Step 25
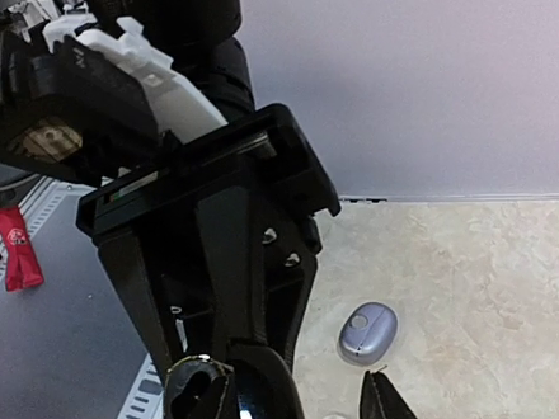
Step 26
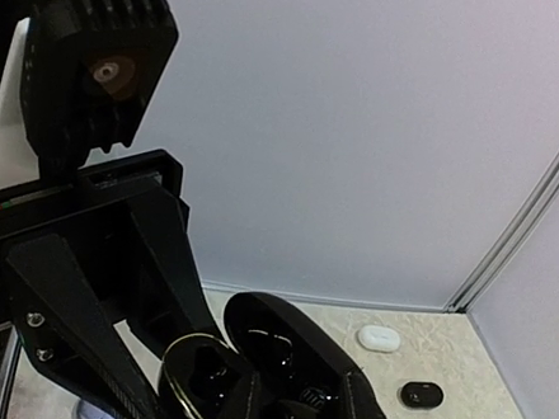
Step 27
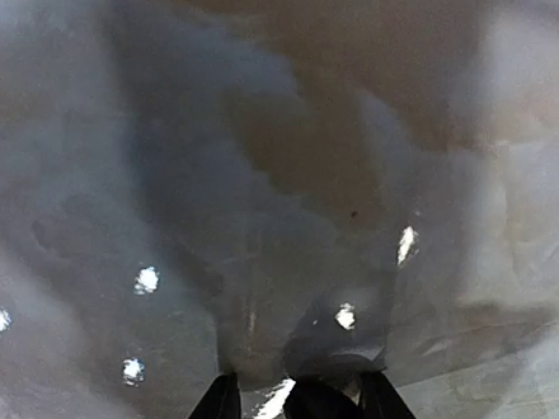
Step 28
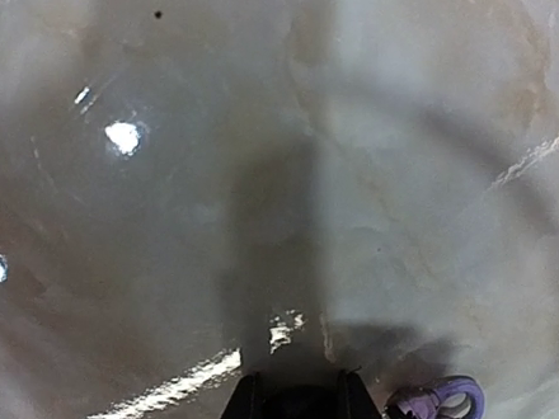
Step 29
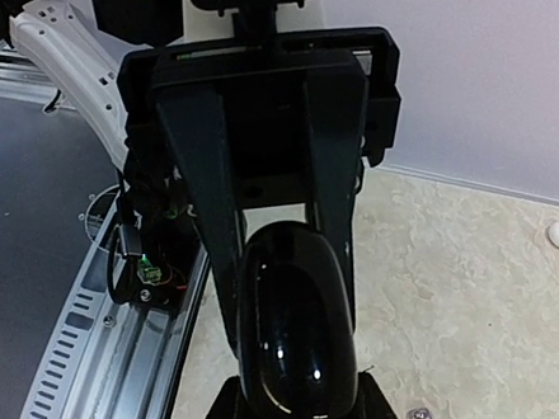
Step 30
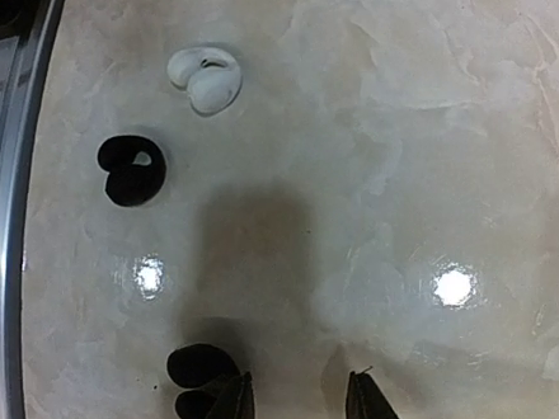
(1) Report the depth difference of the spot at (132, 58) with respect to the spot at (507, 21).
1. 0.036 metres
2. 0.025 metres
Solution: 2. 0.025 metres
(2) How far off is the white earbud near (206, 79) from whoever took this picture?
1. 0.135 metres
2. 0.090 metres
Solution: 1. 0.135 metres
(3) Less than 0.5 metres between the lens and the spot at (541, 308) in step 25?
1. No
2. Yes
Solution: 2. Yes
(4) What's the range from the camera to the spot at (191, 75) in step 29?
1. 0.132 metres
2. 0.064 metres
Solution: 1. 0.132 metres
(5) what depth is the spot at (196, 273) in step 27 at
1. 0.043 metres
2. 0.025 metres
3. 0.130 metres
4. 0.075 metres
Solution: 4. 0.075 metres
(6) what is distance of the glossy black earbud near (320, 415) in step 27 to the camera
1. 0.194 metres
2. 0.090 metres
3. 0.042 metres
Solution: 2. 0.090 metres
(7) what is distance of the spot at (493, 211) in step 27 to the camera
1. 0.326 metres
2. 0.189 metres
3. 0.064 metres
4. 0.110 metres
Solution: 3. 0.064 metres
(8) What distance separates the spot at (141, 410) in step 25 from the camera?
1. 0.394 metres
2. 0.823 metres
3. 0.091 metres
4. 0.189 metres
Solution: 1. 0.394 metres
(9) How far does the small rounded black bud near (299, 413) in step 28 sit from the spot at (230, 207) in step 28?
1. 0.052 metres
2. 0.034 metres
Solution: 1. 0.052 metres
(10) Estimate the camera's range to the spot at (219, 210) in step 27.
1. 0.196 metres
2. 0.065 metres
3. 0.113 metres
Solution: 2. 0.065 metres
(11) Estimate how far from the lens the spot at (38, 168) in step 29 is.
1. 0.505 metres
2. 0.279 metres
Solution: 1. 0.505 metres
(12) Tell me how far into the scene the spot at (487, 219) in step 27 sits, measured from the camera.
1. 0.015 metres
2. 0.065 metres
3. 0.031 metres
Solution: 2. 0.065 metres
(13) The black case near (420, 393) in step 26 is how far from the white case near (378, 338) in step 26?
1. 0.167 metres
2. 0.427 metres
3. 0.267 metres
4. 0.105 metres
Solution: 4. 0.105 metres
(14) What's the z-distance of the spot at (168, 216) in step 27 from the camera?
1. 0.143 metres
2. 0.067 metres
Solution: 2. 0.067 metres
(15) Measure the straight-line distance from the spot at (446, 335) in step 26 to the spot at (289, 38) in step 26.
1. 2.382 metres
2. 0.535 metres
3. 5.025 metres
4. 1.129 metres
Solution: 2. 0.535 metres
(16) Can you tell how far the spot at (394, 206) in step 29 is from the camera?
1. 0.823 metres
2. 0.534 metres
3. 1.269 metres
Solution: 2. 0.534 metres
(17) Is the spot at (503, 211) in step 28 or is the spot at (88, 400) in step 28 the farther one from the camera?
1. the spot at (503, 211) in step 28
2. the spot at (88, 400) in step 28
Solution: 2. the spot at (88, 400) in step 28
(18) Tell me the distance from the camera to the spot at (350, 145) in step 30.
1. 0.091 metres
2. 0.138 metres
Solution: 2. 0.138 metres
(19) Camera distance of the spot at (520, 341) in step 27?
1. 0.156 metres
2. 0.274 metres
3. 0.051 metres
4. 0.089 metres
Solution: 4. 0.089 metres
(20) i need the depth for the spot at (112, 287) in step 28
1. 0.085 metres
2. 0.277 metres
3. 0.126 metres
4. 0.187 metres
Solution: 1. 0.085 metres
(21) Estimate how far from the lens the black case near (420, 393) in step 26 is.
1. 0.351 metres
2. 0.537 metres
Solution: 2. 0.537 metres
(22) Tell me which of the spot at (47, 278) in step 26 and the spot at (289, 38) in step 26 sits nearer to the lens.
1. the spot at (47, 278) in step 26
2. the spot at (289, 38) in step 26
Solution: 1. the spot at (47, 278) in step 26
